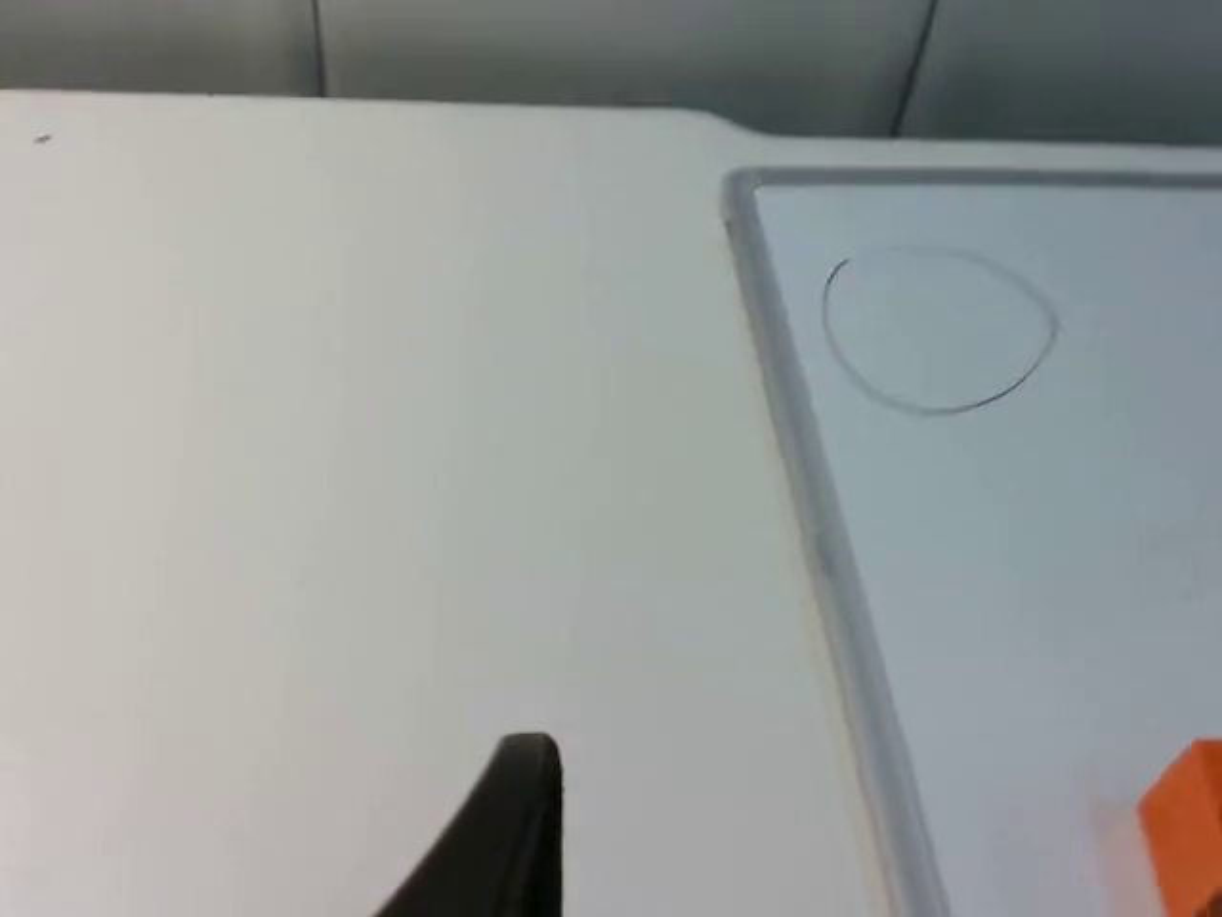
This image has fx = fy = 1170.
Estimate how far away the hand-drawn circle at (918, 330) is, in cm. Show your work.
Real span ≈ 12.8 cm
Endpoints: (823, 330), (1058, 330)
Span in pixels = 1058 - 823 = 235 px
Depth = focal length · real span / span in pixels = 1170 · 12.8 / 235 = 63.7 cm
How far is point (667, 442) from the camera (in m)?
0.56
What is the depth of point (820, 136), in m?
0.84
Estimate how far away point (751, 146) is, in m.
0.75
